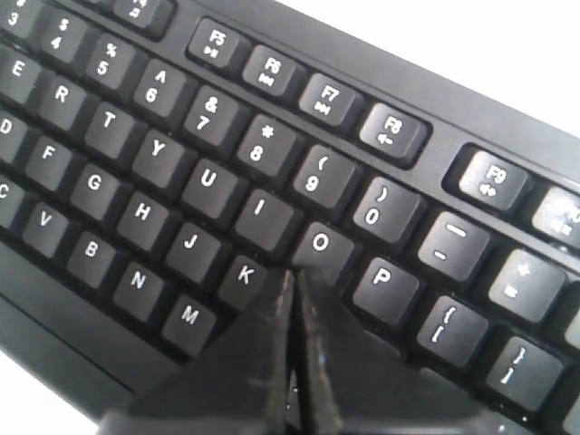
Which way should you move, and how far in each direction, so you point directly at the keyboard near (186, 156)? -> 3.2 centimetres left; 3.9 centimetres up
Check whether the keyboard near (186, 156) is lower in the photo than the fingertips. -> no
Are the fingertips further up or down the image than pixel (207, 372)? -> up
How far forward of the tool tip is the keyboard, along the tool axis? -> 3.0 centimetres
